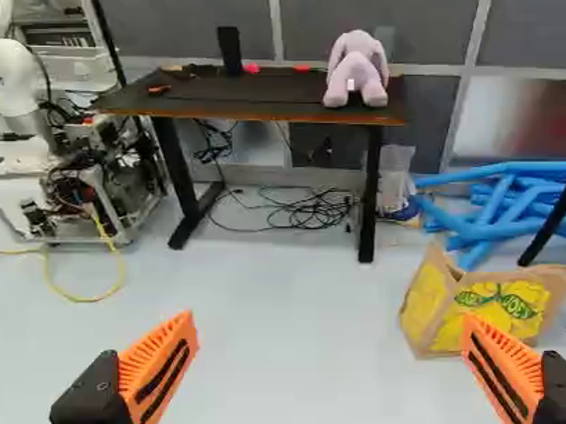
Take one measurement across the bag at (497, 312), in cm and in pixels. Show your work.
Physical size ≈ 47.8 cm
Edge pixels: (404, 297), (552, 321)
Apparent size = sqrt((552 - 404)^2 + (321 - 297)^2) = 150 px
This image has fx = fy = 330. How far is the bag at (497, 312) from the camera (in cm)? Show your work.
Distance = focal length * physical size / apparent size = 330 * 47.8 / 150 = 105.2 cm
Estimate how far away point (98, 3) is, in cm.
117.9
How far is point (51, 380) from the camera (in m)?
1.04
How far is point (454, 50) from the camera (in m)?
1.40
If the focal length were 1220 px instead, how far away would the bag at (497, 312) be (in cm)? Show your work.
Distance = focal length * physical size / apparent size = 1220 * 47.8 / 150 = 388.8 cm
